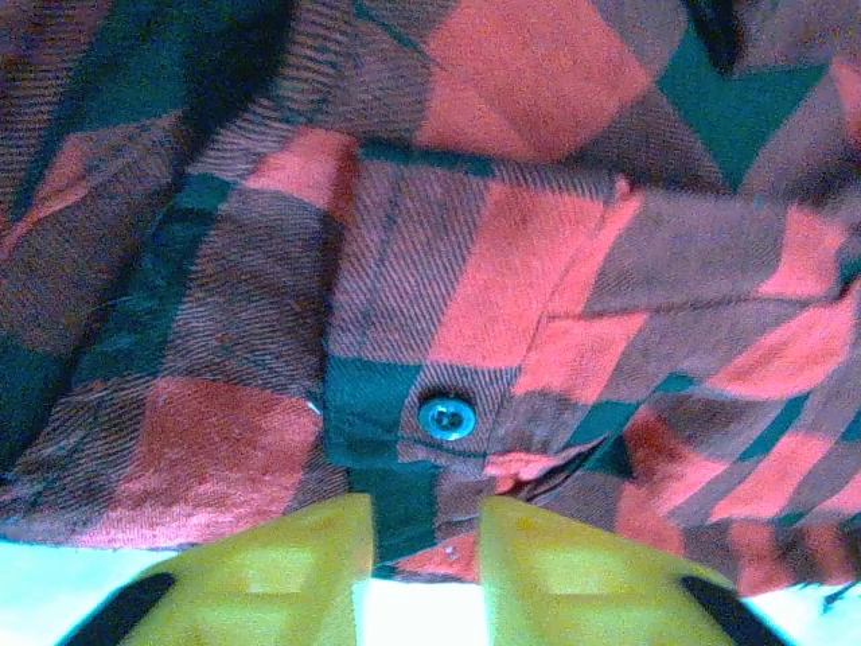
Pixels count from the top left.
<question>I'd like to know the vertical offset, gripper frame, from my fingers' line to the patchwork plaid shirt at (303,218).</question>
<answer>49 mm up</answer>
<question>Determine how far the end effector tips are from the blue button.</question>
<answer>19 mm</answer>
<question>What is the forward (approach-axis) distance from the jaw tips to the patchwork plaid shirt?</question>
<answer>21 mm</answer>
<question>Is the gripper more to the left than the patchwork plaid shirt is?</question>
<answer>No</answer>
